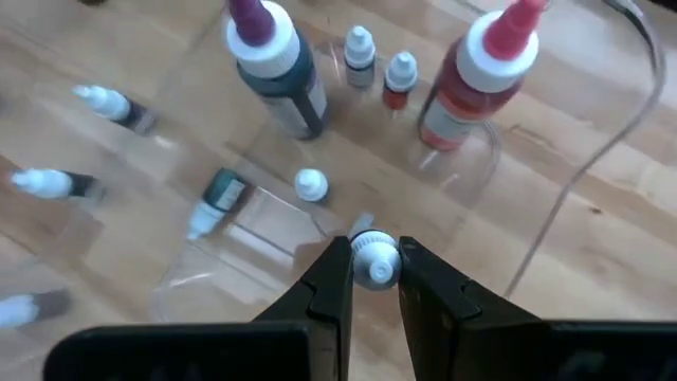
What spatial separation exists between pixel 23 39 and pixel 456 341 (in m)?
0.356

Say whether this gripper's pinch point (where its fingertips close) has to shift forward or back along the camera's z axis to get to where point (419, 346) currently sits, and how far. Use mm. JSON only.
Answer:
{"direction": "back", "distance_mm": 30}

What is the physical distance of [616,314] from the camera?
0.213 m

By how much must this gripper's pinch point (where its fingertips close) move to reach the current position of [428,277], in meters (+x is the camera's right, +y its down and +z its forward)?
(0.008, 0.000, -0.033)

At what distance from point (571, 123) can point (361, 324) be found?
190 mm

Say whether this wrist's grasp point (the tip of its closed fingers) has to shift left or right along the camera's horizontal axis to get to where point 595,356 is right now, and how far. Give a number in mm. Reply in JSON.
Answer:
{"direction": "right", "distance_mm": 16}

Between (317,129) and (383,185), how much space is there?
0.185 ft

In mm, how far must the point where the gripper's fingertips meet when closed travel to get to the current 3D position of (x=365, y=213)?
119

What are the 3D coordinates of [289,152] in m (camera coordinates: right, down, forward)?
(-0.039, -0.027, 0.236)

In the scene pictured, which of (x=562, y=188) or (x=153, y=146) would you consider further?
(x=153, y=146)

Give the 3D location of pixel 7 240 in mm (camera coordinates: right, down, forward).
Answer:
(-238, 34, 240)

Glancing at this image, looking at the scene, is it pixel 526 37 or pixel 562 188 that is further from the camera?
pixel 562 188

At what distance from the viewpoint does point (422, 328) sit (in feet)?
0.253

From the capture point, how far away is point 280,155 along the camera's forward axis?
9.29 inches

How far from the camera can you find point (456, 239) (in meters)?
0.222

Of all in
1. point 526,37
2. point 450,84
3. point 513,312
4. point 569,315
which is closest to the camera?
point 513,312

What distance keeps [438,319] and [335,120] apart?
0.186 metres

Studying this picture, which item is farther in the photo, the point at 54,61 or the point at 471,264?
the point at 54,61

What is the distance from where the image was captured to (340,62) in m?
0.241

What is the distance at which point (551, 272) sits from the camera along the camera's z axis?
0.714ft

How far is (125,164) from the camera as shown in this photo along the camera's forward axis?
0.242 meters

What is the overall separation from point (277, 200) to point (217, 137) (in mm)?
63

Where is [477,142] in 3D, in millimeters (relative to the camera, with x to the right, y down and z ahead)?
(87, -33, 228)

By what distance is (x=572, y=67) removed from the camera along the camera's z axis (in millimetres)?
229

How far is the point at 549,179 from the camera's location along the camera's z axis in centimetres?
22.2

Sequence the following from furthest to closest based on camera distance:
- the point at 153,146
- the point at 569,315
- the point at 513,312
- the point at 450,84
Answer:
the point at 153,146 > the point at 569,315 > the point at 450,84 > the point at 513,312

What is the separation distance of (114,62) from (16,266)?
0.521 feet
